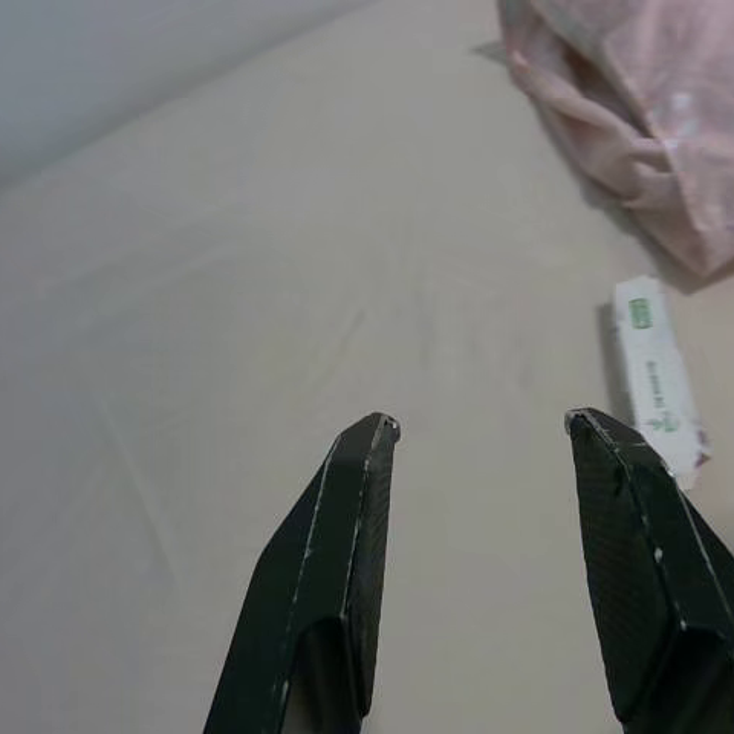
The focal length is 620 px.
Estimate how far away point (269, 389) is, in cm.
49.9
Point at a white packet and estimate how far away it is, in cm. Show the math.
Position in the image: (661, 375)
Edge pixels: (624, 392), (686, 376)
Size in pixels = √((686 - 624)² + (392 - 376)²) = 64 px
Actual size ≈ 4.2 cm
Distance from the camera = focal length · actual size / size in pixels = 620 · 4.2 / 64 = 40.7 cm
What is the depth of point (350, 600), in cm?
6.9
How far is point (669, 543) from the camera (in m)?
0.07
